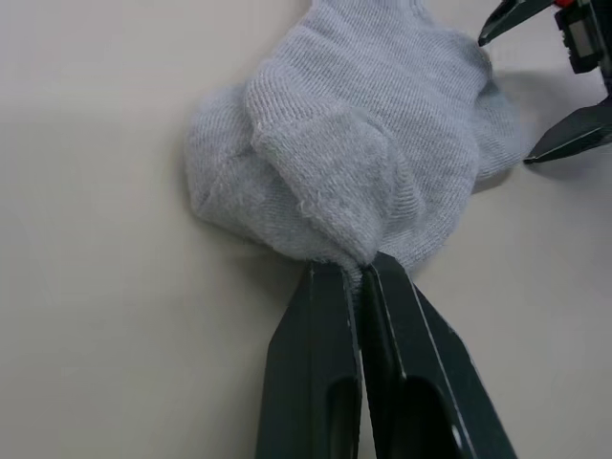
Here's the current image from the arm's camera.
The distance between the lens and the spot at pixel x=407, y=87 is 12.4 cm.
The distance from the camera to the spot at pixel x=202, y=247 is 9.8 cm.
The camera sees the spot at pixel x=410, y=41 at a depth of 14.6 cm.
